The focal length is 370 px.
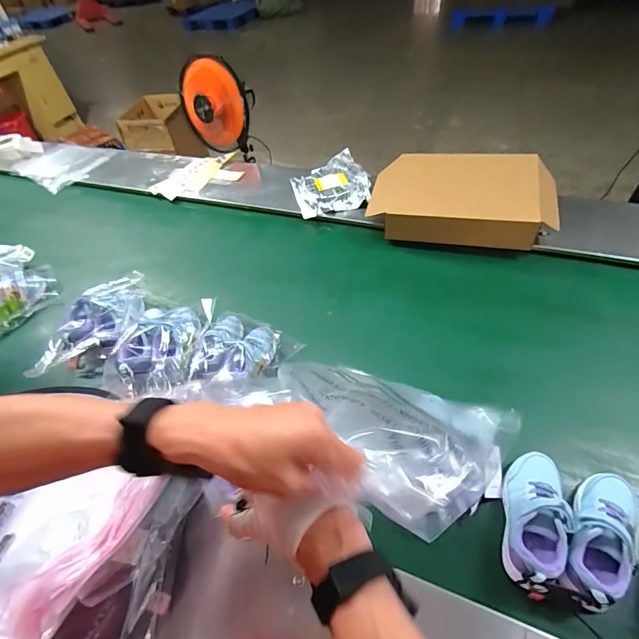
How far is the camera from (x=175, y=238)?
3.707 feet

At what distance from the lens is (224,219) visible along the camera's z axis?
1.136 metres

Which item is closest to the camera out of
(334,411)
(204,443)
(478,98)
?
(204,443)

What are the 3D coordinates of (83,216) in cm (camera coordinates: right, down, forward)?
(-84.2, -36.7, 130.9)

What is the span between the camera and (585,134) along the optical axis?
179.4cm

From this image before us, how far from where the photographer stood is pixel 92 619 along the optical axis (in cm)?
44.0

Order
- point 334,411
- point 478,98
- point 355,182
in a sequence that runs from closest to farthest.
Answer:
point 334,411 < point 355,182 < point 478,98

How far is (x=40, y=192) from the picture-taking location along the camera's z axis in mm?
1382

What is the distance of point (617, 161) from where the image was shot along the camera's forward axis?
1742 millimetres

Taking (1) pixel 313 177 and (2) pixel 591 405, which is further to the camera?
(1) pixel 313 177

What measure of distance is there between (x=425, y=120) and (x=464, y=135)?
1.031 ft

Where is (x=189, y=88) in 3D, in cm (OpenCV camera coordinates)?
(-44.3, -78.7, 124.7)

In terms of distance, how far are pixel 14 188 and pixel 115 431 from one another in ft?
5.476

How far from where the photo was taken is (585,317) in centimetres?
71.2

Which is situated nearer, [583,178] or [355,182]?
[355,182]

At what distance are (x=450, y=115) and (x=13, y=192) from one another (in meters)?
2.287

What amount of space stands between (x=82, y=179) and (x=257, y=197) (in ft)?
2.377

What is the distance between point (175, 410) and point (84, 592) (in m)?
0.303

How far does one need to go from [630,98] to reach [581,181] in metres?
0.380

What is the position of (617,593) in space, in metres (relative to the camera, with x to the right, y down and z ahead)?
(0.361, 0.331, 0.443)

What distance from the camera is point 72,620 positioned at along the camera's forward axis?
43.0cm

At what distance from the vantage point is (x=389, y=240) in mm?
949

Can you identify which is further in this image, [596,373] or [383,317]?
[383,317]
